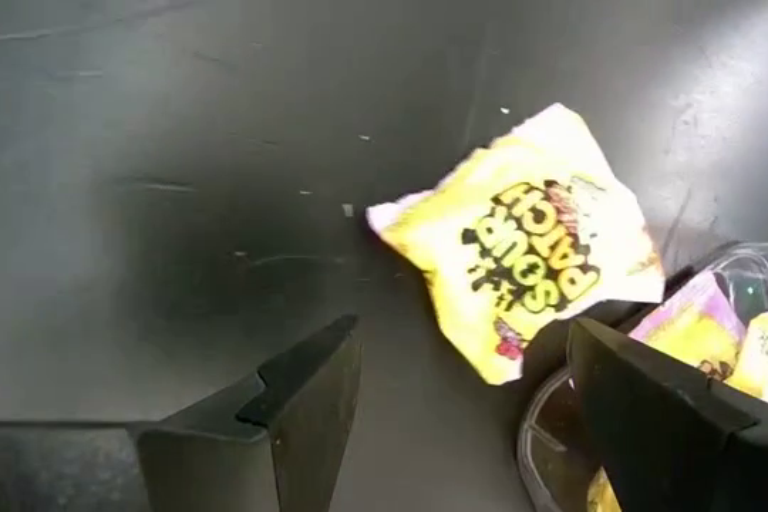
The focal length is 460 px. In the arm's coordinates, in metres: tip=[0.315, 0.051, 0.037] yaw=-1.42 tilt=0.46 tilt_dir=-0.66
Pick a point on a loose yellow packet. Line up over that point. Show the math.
Loose yellow packet: at (526, 256)
Where the gripper would land: (435, 325)
Gap right in the picture ≈ 0.021 m
Gap up in the picture ≈ 0.019 m
Picture right, in the arm's axes = (cos(yaw), sin(yaw)) = (cos(-1.42), sin(-1.42)) = (0.150, -0.989)
Picture up, in the arm's axes = (-sin(yaw), cos(yaw)) = (0.989, 0.150)
Move = gap right * picture right + gap up * picture up = 0.021 * (0.150, -0.989) + 0.019 * (0.989, 0.150) = (0.022, -0.018) m
New position = tip + move = (0.315, 0.051) + (0.022, -0.018) = (0.337, 0.033) m
Length of the move = sqrt(0.022^2 + (-0.018)^2) = 0.028 m
Lined up already (within 0.02 m)? 0.028 >= 0.02, so no
